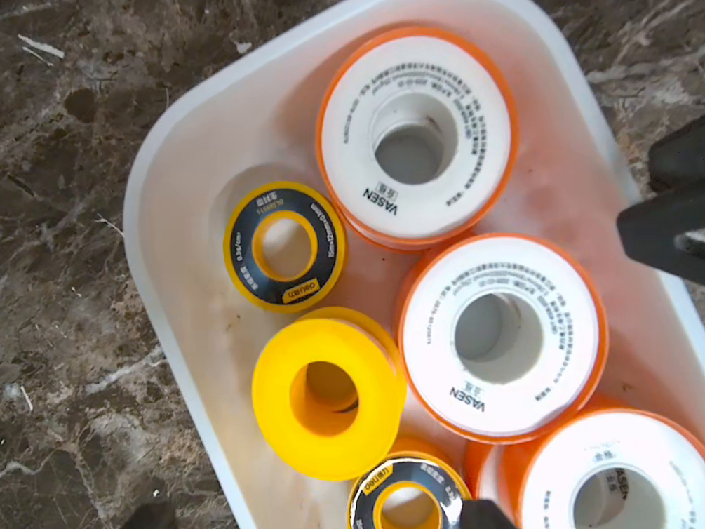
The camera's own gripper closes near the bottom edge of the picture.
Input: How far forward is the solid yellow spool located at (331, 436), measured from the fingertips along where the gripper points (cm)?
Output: I'd say 6.9 centimetres.
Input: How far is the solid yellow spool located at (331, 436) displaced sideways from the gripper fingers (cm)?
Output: Just about 0.6 centimetres to the right.
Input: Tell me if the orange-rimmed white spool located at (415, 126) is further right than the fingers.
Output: yes
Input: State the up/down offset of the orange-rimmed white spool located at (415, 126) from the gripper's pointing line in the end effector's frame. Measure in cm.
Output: About 4.6 centimetres up.
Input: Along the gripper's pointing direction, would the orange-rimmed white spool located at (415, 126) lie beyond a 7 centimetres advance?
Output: yes
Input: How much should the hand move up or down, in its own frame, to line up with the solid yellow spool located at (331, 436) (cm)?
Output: You'd move 5.0 centimetres down.
